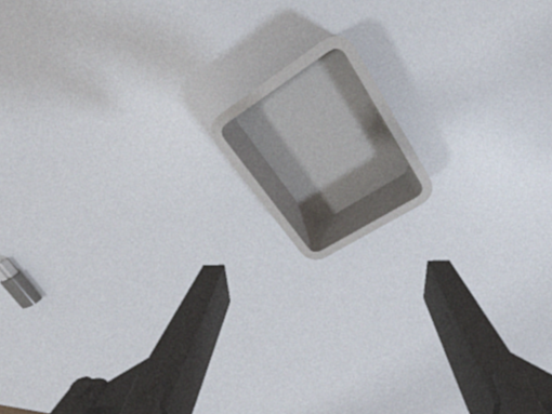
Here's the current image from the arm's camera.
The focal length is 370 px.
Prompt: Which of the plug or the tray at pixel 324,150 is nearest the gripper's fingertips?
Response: tray

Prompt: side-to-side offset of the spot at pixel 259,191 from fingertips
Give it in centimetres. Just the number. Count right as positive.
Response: -4.2

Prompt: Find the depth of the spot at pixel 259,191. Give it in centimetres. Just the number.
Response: 23.7

